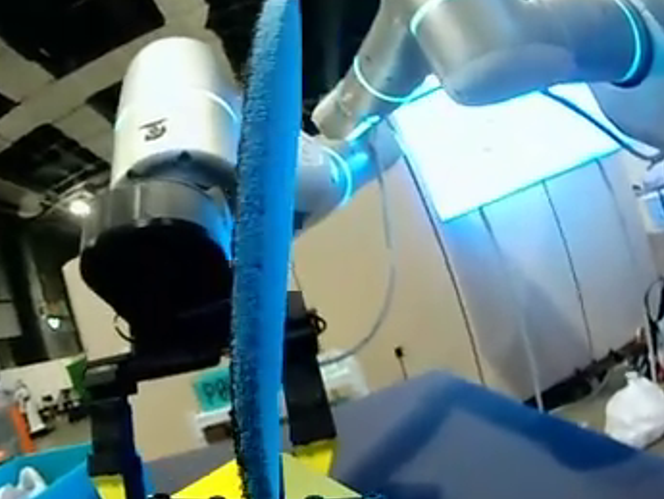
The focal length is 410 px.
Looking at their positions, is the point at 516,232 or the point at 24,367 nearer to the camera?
the point at 516,232

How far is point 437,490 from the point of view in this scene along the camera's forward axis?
40.3cm

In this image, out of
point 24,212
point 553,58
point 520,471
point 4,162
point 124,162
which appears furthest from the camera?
point 24,212

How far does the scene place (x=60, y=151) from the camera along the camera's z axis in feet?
20.04

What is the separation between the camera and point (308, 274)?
7.058 ft

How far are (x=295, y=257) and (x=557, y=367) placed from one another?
1703 mm

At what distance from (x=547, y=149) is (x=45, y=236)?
9384 millimetres

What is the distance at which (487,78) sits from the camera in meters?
0.33

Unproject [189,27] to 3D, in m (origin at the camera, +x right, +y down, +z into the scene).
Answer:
(-1.940, -3.362, 5.147)

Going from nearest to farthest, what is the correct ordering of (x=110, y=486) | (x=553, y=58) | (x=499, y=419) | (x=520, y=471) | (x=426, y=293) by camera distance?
(x=110, y=486)
(x=553, y=58)
(x=520, y=471)
(x=499, y=419)
(x=426, y=293)

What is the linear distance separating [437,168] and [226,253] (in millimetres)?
1864

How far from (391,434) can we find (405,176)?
166.7cm

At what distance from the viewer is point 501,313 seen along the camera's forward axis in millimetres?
2086

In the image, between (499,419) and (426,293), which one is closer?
(499,419)

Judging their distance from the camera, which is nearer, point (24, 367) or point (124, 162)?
point (124, 162)

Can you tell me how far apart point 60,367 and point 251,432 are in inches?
336.25

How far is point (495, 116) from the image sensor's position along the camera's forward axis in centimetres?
170.9

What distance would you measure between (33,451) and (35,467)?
2.63 meters

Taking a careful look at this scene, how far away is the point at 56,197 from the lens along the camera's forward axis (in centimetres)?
700.9

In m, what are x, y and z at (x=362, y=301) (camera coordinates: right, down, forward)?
(0.162, 0.267, 2.109)

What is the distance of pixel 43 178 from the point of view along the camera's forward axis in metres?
6.42

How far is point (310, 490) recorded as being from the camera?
0.278 feet

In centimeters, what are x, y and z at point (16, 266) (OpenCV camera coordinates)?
(-660.6, 16.7, 673.0)
